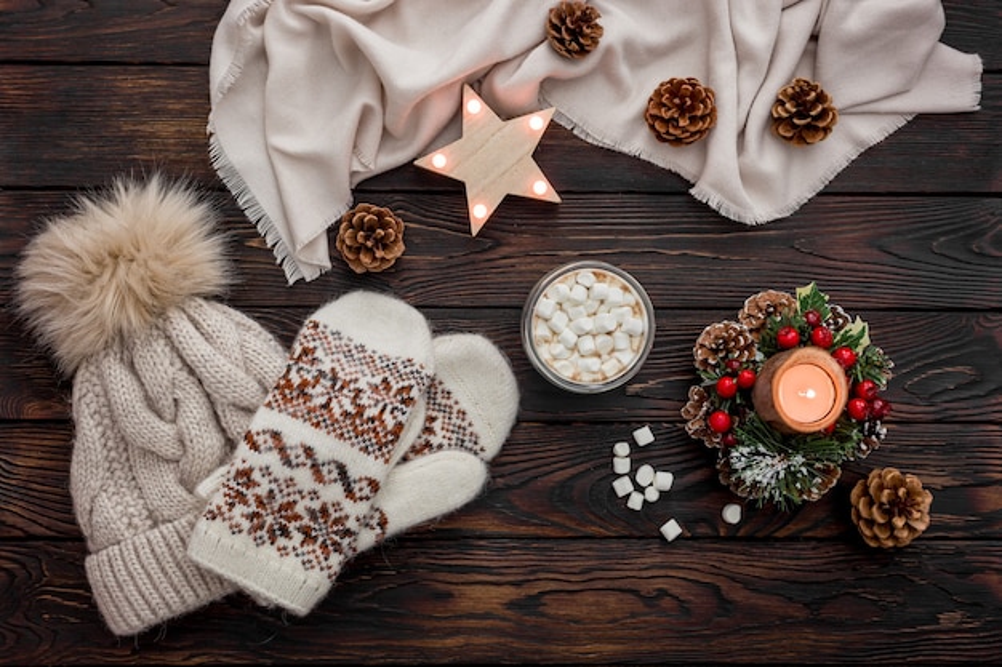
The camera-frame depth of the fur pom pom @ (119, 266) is 93 centimetres.
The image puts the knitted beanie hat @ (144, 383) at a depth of 95 centimetres.
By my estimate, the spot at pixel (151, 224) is 94 centimetres from the camera.
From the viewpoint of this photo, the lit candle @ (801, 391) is 92 centimetres away.
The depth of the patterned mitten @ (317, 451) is 94 centimetres.
